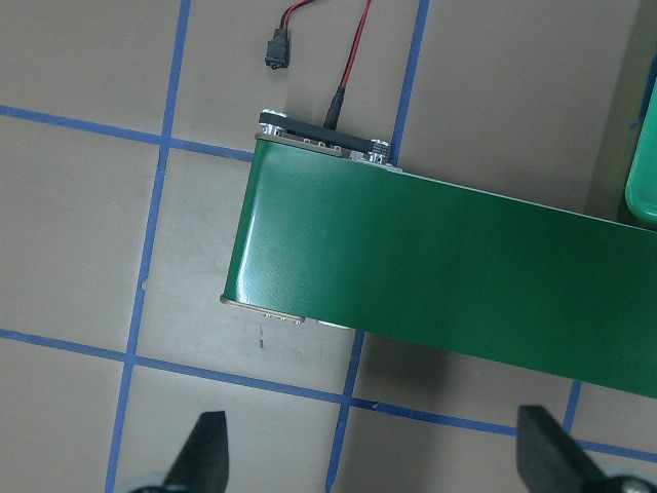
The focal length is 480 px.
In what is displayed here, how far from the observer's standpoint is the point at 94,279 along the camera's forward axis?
0.512 meters

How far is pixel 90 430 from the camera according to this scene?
0.525 metres

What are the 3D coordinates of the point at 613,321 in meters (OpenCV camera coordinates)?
(0.256, 0.067, 0.431)

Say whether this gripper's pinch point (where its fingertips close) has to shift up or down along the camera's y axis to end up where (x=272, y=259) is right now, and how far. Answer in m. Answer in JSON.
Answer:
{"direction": "up", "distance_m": 0.048}

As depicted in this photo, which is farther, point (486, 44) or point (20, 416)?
point (20, 416)

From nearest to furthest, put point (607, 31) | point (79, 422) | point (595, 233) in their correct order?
point (595, 233), point (607, 31), point (79, 422)

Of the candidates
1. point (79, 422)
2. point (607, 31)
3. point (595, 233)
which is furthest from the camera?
point (79, 422)

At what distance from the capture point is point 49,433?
0.526 m

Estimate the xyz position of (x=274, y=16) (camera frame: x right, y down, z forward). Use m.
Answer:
(-0.058, -0.237, 0.487)

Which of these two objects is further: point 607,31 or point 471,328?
point 607,31

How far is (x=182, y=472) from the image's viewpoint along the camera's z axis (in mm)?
112

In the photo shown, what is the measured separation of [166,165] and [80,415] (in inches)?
11.45

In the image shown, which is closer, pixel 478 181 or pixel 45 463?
pixel 478 181

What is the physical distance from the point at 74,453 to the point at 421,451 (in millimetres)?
384

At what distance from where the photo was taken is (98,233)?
0.508 meters

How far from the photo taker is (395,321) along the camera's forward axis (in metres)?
0.434

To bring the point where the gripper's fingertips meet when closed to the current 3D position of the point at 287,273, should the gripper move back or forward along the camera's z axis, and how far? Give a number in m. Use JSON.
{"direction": "forward", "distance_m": 0.274}

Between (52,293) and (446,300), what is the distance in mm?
413

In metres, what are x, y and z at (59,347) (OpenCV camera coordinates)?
(-0.297, 0.108, 0.518)

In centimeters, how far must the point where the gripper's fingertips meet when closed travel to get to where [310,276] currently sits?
27.7

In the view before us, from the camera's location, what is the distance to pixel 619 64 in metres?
0.485

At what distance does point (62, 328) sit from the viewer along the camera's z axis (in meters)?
0.516

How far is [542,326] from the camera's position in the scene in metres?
0.432

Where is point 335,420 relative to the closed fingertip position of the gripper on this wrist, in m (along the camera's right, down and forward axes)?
(-0.008, 0.130, 0.358)

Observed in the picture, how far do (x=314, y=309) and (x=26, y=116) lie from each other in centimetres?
36.9

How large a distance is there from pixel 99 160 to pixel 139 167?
4.3 centimetres

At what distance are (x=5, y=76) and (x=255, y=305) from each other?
1.193 ft
